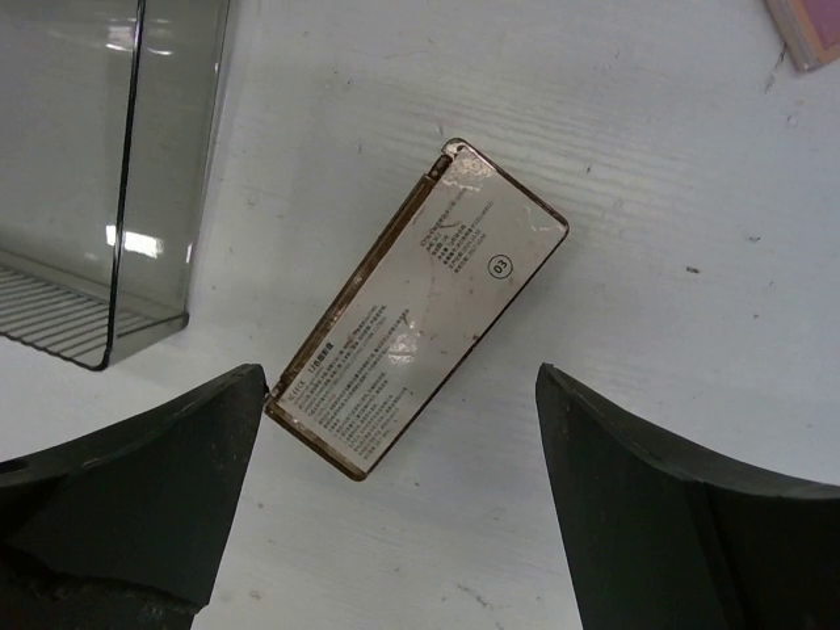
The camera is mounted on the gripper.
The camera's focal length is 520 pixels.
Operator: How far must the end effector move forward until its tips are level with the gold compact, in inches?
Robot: 1.6 inches
